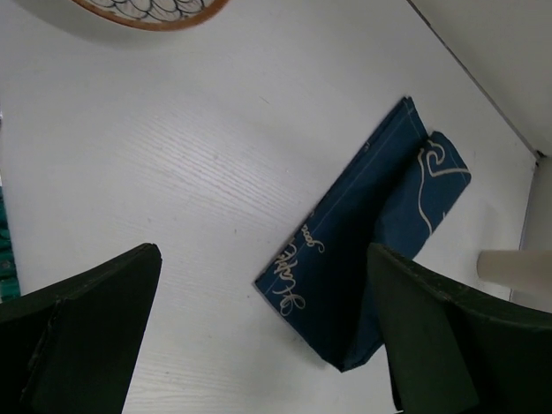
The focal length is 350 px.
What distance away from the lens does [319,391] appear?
433 millimetres

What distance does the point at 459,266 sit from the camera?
613 mm

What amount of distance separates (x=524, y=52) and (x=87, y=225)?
0.694m

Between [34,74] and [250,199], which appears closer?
[34,74]

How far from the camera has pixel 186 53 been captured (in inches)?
13.09

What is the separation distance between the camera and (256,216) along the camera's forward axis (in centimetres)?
37.8

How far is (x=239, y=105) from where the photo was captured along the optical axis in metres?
0.365

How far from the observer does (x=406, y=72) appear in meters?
0.520

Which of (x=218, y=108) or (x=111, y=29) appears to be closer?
(x=111, y=29)

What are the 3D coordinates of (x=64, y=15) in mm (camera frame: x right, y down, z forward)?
(-170, -153, 276)

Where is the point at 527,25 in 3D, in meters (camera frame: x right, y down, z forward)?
(0.384, -0.277, 0.526)

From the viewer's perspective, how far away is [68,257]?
279 millimetres

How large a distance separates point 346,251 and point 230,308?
172 millimetres

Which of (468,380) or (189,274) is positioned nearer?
(468,380)

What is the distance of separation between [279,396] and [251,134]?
11.93 inches

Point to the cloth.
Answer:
(362, 252)

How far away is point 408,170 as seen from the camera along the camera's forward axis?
490 millimetres

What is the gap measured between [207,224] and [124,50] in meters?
0.173
